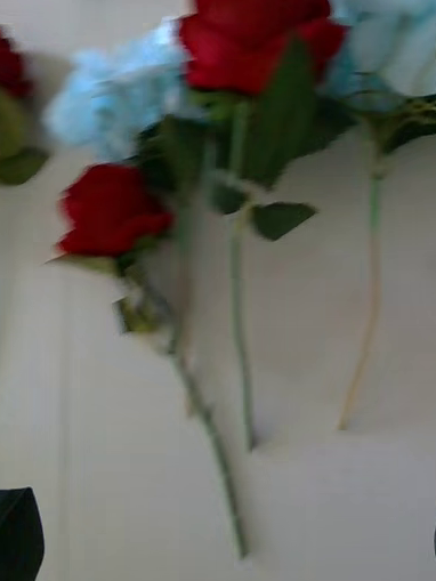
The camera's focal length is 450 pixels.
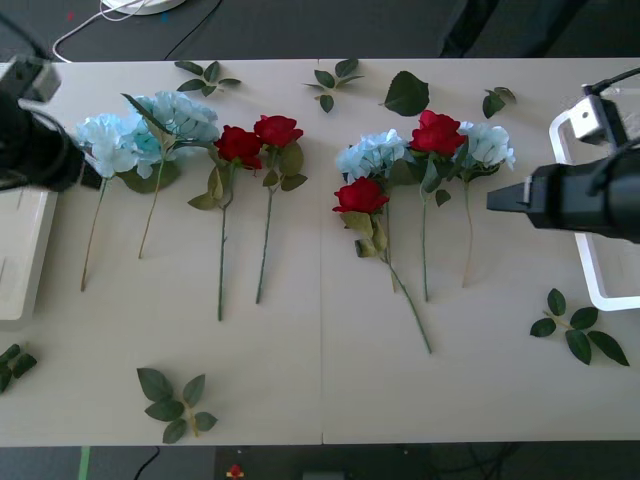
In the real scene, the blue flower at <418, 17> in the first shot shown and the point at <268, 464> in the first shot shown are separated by 29.8 centimetres, point to point.
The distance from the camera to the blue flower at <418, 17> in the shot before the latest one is 22.8 centimetres.
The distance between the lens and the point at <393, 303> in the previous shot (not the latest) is 29.5 centimetres.
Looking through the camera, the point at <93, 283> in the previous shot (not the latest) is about 38.6 centimetres away.
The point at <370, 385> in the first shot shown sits 30.2 centimetres from the camera.
